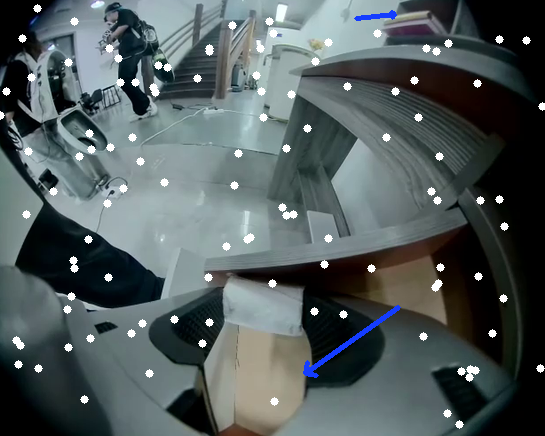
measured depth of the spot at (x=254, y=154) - 70.4 cm
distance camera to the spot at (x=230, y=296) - 8.3 cm
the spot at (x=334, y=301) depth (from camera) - 6.3 cm
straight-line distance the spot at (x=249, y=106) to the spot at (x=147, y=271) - 195.3 cm
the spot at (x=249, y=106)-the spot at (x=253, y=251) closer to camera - The spot at (x=253, y=251)
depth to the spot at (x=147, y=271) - 35.1 cm
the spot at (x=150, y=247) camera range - 52.4 cm
